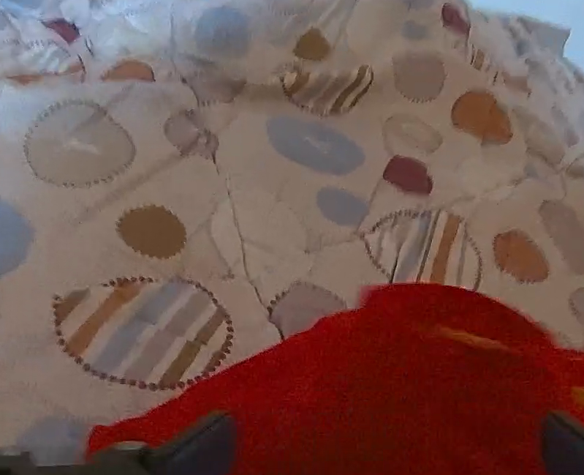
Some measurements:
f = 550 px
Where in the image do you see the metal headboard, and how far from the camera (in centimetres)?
I can't answer that: there isn't a metal headboard in the photo.
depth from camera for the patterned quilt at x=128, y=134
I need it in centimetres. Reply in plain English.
In camera coordinates, the patterned quilt at x=128, y=134 has a depth of 33.8 cm.
